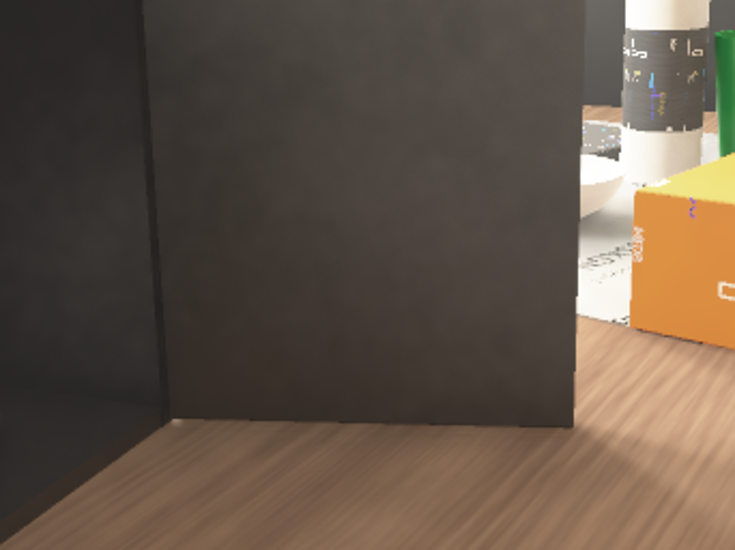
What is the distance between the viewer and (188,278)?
58.0 cm

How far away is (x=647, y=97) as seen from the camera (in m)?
1.015

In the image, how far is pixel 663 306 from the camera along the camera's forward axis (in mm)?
696

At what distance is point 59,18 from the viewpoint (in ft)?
1.833

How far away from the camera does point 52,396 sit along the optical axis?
610mm

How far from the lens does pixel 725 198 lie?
0.667 meters

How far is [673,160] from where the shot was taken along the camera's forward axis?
102.4 cm

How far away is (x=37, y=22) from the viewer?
1.848 feet
